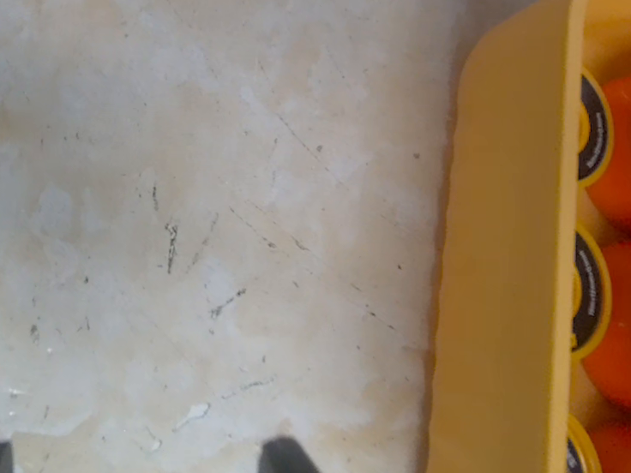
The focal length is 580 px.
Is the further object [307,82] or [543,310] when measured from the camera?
[307,82]

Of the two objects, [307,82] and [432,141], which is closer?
[307,82]

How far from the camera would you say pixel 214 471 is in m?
0.214

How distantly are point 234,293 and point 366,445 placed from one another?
0.240ft

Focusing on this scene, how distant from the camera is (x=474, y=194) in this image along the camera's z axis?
243 millimetres

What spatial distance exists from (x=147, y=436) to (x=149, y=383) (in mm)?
16

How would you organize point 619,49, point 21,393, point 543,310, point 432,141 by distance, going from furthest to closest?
point 619,49, point 432,141, point 543,310, point 21,393

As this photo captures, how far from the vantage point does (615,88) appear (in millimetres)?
293

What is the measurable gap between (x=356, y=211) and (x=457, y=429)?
0.256ft

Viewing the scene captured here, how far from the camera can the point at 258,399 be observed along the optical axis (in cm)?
22.2

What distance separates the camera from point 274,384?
226 millimetres

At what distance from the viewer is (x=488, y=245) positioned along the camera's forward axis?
23.2 centimetres

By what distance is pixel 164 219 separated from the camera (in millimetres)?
207

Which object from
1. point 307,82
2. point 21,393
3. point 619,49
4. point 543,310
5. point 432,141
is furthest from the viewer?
point 619,49

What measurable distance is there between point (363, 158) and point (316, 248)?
4.1 centimetres

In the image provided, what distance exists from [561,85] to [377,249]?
84 millimetres

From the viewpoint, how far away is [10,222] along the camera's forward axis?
180 mm

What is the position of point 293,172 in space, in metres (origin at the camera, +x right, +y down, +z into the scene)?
(-0.010, -0.024, 0.234)

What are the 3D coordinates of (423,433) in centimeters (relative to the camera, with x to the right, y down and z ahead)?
(3.7, 6.9, 25.6)

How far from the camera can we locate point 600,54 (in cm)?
29.4

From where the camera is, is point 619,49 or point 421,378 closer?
point 421,378

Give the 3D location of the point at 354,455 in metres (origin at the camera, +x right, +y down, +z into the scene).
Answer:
(0.011, 0.074, 0.241)

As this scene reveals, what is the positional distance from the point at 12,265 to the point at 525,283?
16.6 cm
